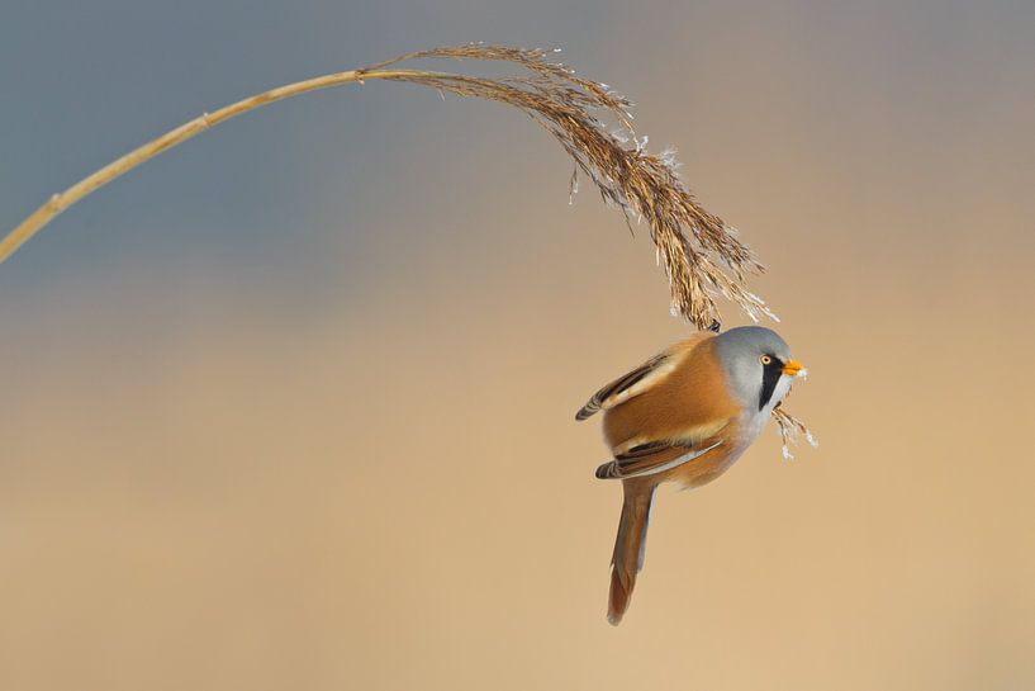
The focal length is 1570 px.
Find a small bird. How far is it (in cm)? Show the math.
Pixel: (684, 425)
Endpoints: (608, 620), (758, 326)
Apparent span = √((758 − 608)² + (620 − 326)²) = 330 px
Physical span ≈ 14.5 cm
Distance = focal length × physical span / apparent span = 1570 × 14.5 / 330 = 69.0 cm
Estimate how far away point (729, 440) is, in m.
0.691
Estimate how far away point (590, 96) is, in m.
0.726
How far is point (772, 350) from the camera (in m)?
0.683
